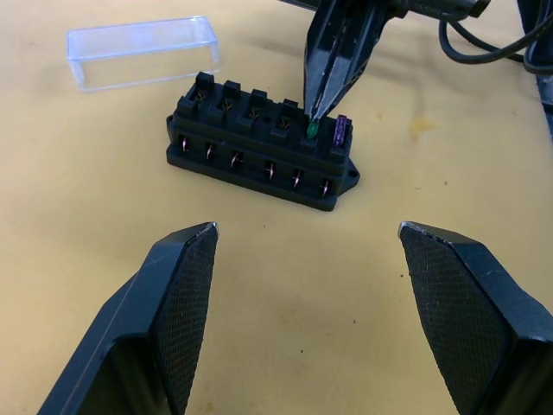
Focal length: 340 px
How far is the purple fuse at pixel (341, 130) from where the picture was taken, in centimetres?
16.7 centimetres
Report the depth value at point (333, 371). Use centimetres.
13.5 centimetres
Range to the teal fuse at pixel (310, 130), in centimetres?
17.1 centimetres
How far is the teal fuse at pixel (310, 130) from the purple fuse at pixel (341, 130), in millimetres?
15 millimetres
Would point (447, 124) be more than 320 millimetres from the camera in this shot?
no
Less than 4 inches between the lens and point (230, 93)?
no
